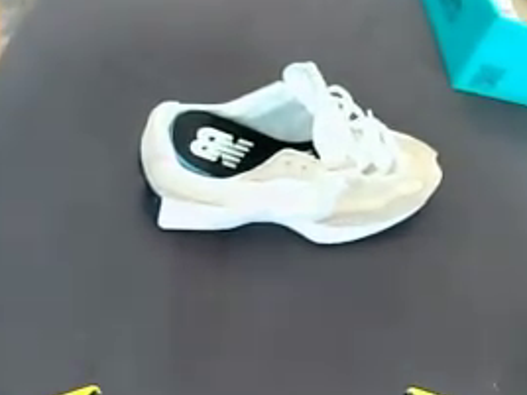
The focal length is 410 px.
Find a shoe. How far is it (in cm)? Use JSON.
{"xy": [290, 154], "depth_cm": 31.0}
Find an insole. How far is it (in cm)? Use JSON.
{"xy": [215, 146], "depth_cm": 34.1}
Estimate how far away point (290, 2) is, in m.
0.53
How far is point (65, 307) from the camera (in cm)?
36.8
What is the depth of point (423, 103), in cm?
47.1
